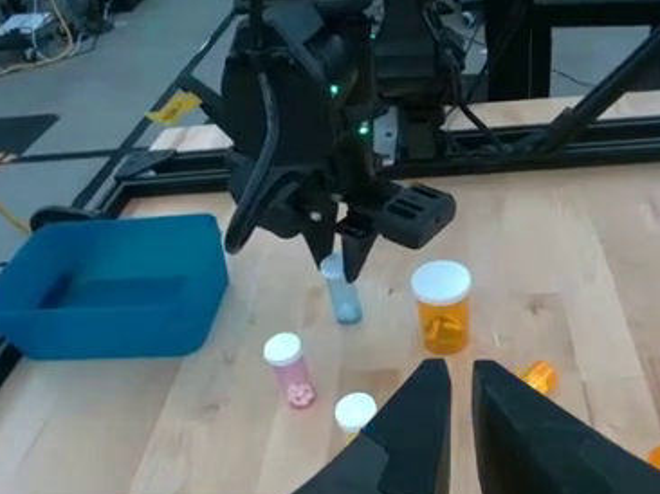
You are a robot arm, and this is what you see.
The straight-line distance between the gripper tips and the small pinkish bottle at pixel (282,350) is 32.1 centimetres.
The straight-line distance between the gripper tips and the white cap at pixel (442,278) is 33.7 centimetres.
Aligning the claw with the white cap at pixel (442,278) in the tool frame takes 1.5 centimetres right and 9.1 centimetres down.
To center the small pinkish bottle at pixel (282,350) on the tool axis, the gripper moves 10.1 centimetres left and 12.9 centimetres down.
